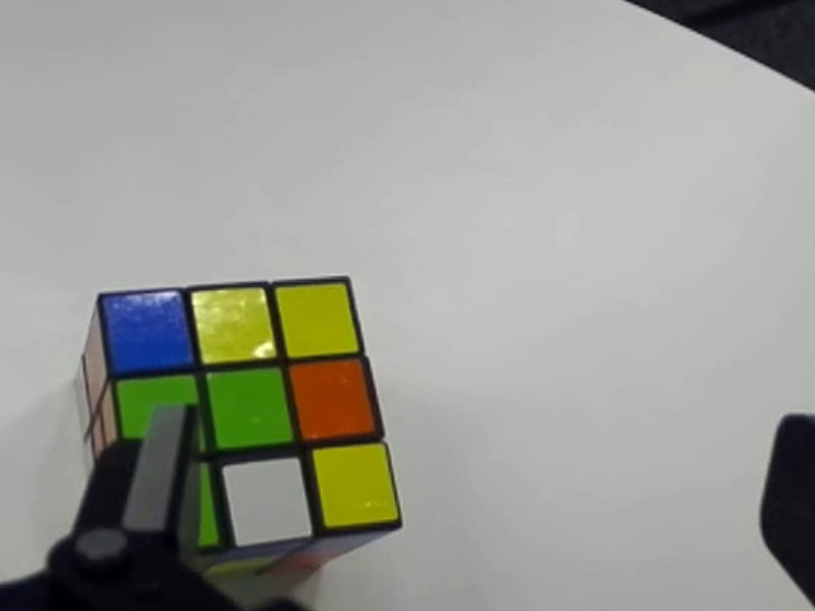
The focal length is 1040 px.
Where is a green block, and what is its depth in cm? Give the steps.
Location: (248, 392)
Edge pixels: (245, 370), (254, 447)
Apparent size = sqrt((254 - 245)^2 + (447 - 370)^2) = 78 px
Real size: about 1.5 cm
Depth = focal length * real size / apparent size = 1040 * 1.5 / 78 = 20.0 cm
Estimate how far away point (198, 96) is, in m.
0.29
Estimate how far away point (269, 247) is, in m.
0.27
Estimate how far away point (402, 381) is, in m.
0.27
